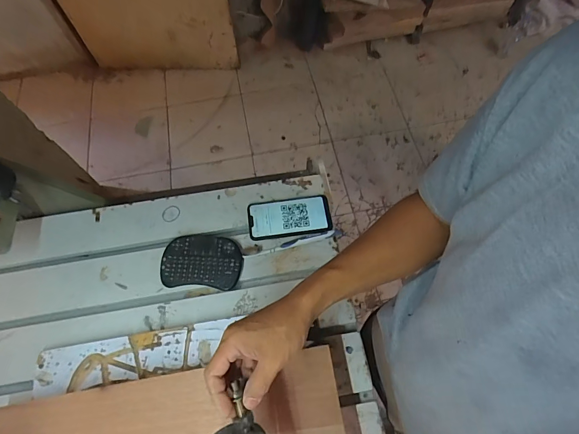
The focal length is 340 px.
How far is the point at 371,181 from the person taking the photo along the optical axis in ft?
5.169

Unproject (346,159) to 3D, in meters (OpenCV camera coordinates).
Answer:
(0.270, -0.272, 1.612)

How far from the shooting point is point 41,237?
649 mm

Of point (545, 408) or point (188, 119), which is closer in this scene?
point (545, 408)

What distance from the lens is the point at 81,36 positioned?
1.742 metres

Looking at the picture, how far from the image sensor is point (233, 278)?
601mm

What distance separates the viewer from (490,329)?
25.7 centimetres

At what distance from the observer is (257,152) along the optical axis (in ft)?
5.393

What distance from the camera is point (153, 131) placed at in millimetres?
1706

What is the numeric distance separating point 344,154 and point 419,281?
1215 millimetres

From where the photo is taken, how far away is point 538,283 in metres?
0.215

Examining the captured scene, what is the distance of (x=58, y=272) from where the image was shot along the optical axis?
24.63 inches

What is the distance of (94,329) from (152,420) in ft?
0.678

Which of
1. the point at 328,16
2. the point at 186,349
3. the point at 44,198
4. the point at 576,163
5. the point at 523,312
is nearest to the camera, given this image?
the point at 576,163

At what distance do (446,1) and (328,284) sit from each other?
184.3 centimetres

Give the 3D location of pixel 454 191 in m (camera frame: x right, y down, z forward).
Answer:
(0.164, -0.025, 0.340)

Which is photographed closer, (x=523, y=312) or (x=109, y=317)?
(x=523, y=312)

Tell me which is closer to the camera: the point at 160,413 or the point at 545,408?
the point at 545,408

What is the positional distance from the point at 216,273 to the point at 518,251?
0.472 m

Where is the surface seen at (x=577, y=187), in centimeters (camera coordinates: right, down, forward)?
(16.9, -1.7, 20.1)

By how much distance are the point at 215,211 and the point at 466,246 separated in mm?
487

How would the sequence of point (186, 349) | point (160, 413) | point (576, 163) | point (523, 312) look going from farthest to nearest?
1. point (186, 349)
2. point (160, 413)
3. point (523, 312)
4. point (576, 163)

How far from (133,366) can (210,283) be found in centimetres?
17.1
